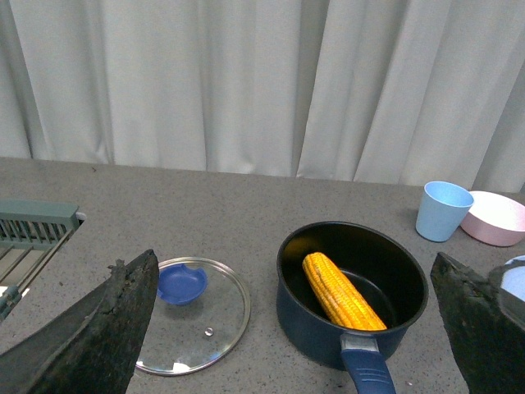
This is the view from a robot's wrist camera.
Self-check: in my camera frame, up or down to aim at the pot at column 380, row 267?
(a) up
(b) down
(b)
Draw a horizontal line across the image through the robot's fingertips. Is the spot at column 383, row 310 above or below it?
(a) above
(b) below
(b)
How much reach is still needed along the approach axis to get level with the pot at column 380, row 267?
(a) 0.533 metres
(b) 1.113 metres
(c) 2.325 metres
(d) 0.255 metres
(d)
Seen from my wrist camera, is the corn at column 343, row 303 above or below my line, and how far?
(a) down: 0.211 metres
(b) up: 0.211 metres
(a)
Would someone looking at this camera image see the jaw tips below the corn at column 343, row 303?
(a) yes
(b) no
(b)
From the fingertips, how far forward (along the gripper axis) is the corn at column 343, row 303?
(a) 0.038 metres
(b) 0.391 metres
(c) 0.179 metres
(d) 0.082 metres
(c)
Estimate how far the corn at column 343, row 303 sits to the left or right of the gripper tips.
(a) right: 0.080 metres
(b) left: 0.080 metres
(a)
